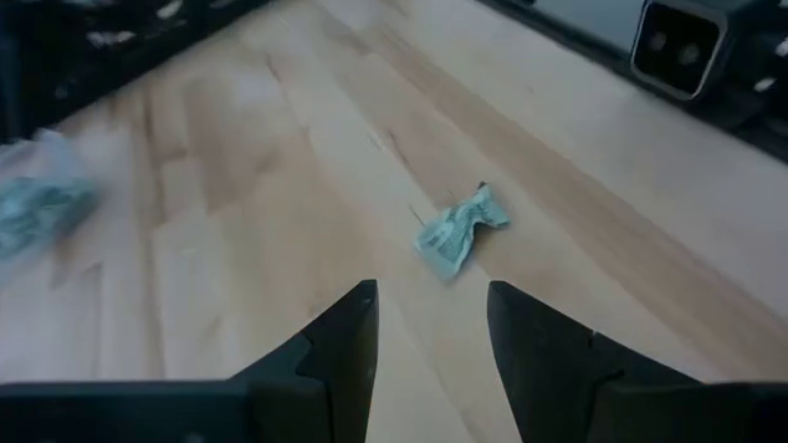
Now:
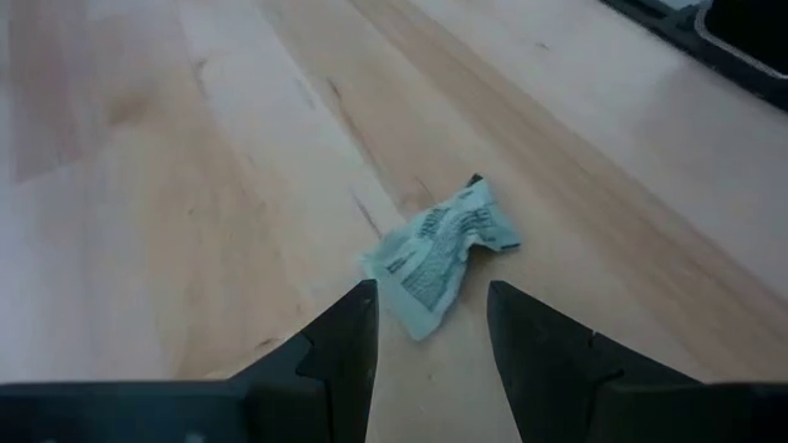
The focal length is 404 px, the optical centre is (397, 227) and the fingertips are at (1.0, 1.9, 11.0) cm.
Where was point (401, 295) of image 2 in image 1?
[436, 257]
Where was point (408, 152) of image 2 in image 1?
[440, 172]
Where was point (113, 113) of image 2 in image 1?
[257, 166]
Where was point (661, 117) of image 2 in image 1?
[612, 132]
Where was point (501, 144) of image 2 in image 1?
[500, 160]
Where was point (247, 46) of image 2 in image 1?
[334, 114]
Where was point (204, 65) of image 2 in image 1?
[308, 130]
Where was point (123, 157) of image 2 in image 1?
[267, 192]
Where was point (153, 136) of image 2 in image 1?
[283, 178]
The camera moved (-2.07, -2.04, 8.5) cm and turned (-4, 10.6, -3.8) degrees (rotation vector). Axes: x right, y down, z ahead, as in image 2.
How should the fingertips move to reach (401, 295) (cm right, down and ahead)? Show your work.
In image 1: (436, 257)
Lens distortion: small
Without the rotation = (436, 257) rotated by (4, -10.6, 3.8) degrees = (360, 229)
Shift in y = 229 - 295 = -66 px
Pixels from centre = 229 - 227 = 2 px
Depth = (focal length * move down - pixels from centre * move ahead) / shift = (404 * (-2.04) - 2 * 8.5) / (-66) = (-824.16 - 17) / (-66) = -841.16 / (-66) = 12.7 cm
Right of the camera = (x - centre x) * depth / focal length = (401 - 397) * 12.7 / 404 = 0.1 cm
Down from the camera = (y - centre y) * depth / focal length = (295 - 227) * 12.7 / 404 = 2.1 cm
From the fingertips = (right, down, depth) - fingertips = (0.1, 2.1, 12.7) - (1.0, 1.9, 11.0) = (-0.9, 0.2, 1.7) cm
Would the fingertips close on that exact spot? no
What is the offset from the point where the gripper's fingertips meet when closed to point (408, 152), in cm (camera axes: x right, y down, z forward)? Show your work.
In image 1: (440, 172)
Lens distortion: small
Without the rotation = (440, 172) rotated by (4, -10.6, 3.8) degrees = (370, 144)
Shift in x = 370 - 408 = -38 px
Pixels from centre = 370 - 397 = -27 px
Depth = (focal length * move right - pixels from centre * move ahead) / shift = (404 * (-2.07) - (-27) * 8.5) / (-38) = (-836.28 - (-229.5)) / (-38) = -606.78 / (-38) = 16.0 cm
Right of the camera = (x - centre x) * depth / focal length = (408 - 397) * 16.0 / 404 = 0.4 cm
Down from the camera = (y - centre y) * depth / focal length = (152 - 227) * 16.0 / 404 = -3.0 cm
From the fingertips = (right, down, depth) - fingertips = (0.4, -3.0, 16.0) - (1.0, 1.9, 11.0) = (-0.6, -4.9, 5.0) cm
Would the fingertips close on that exact spot? no
